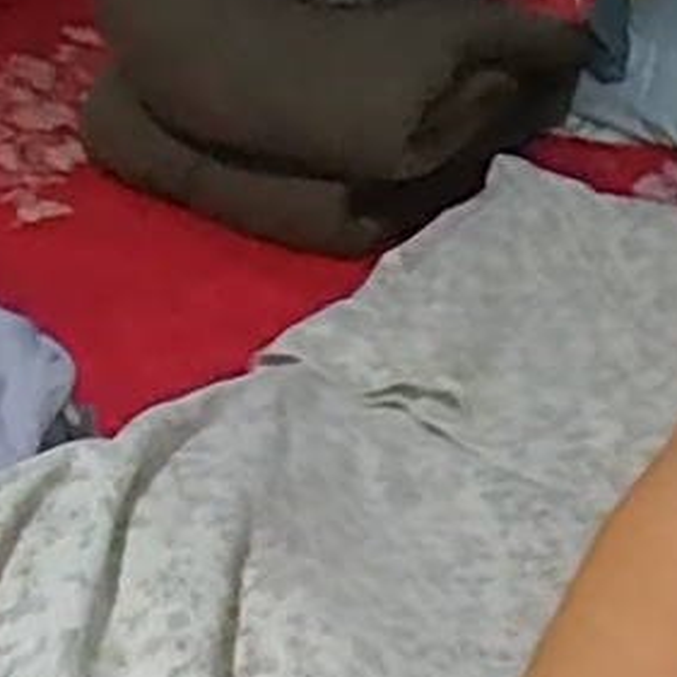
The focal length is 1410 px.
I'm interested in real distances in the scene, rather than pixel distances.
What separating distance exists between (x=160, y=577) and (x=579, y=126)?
3.378 feet

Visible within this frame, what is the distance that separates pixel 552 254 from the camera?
57.96 inches

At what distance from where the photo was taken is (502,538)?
1140 mm

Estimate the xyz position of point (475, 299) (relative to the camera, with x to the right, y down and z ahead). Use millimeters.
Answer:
(137, -39, 1410)

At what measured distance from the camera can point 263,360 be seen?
131.5 centimetres

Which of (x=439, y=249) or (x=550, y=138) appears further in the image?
(x=550, y=138)

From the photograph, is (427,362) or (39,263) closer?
(427,362)

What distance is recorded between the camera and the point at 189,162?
1722 millimetres

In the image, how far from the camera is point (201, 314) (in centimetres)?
148.1

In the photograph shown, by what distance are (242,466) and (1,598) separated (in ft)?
0.871

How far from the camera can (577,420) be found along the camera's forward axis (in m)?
1.291

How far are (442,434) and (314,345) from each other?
16.1 centimetres

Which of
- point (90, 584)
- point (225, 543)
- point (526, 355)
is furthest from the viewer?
point (526, 355)

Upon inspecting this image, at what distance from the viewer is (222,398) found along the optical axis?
110.8 centimetres

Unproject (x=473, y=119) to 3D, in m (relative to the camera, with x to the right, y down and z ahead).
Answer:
(0.150, -0.243, 1.560)

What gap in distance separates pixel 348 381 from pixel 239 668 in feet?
1.635

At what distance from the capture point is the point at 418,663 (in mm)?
902

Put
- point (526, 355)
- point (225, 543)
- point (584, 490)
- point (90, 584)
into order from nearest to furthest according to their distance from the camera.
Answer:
point (90, 584) → point (225, 543) → point (584, 490) → point (526, 355)

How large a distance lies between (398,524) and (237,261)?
498 mm

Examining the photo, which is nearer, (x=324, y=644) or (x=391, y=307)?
(x=324, y=644)

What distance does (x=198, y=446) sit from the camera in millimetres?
1018

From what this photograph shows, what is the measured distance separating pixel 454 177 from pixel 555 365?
1.033ft

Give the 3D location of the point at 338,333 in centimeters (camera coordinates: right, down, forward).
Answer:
(0.0, -0.5, 136.1)
